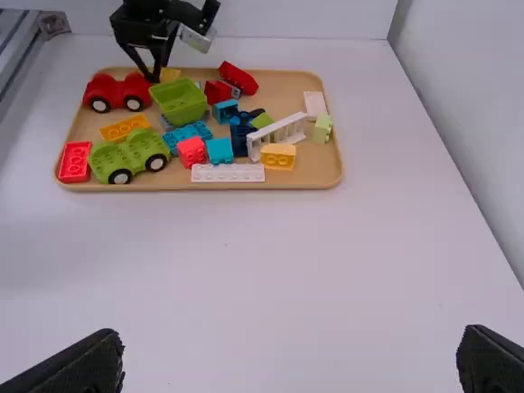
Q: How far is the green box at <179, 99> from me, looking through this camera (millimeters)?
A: 525 mm
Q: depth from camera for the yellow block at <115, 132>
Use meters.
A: 0.480 m
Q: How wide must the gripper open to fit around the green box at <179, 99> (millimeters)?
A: 65 mm
